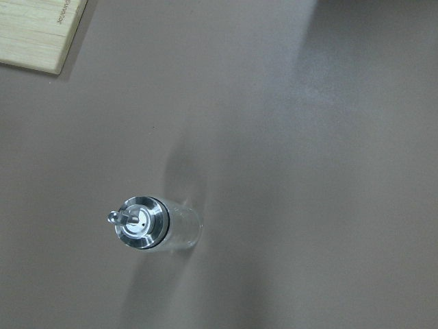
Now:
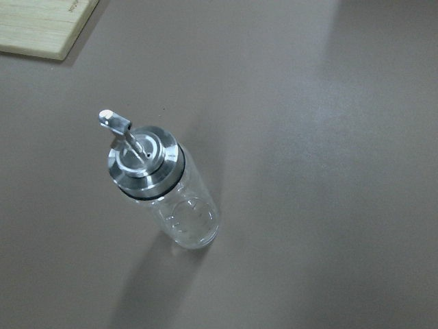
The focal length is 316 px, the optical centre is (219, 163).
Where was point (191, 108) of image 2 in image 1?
[176, 127]
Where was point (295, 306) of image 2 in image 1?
[257, 290]
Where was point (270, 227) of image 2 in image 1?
[241, 232]
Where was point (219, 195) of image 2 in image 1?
[201, 205]
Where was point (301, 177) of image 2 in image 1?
[266, 191]
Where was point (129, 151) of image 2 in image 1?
[129, 224]
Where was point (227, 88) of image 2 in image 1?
[207, 107]
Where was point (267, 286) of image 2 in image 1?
[237, 276]
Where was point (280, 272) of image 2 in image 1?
[247, 266]
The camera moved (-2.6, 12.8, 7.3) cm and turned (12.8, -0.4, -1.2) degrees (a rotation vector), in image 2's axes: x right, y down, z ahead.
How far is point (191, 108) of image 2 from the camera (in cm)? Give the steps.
Same point in image 1: (176, 127)
Lens distortion: small
Corrected for the turn = (176, 127) rotated by (-12.8, 0.4, 1.2) degrees = (178, 197)
Parallax in y = 197 - 108 = 89 px
Pixels from centre = 197 - 163 = 34 px
Depth = (focal length * move down - pixels from centre * move ahead) / parallax = (316 * 12.8 - 34 * 7.3) / 89 = (4044.8 - 248.2) / 89 = 3796.6 / 89 = 42.7 cm
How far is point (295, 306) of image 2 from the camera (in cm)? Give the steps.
Same point in image 1: (257, 290)
Lens distortion: small
Corrected for the turn = (257, 290) rotated by (-12.8, 0.4, 1.2) degrees = (260, 383)
Parallax in y = 383 - 306 = 77 px
Pixels from centre = 383 - 163 = 220 px
Depth = (focal length * move down - pixels from centre * move ahead) / parallax = (316 * 12.8 - 220 * 7.3) / 77 = (4044.8 - 1606) / 77 = 2438.8 / 77 = 31.7 cm
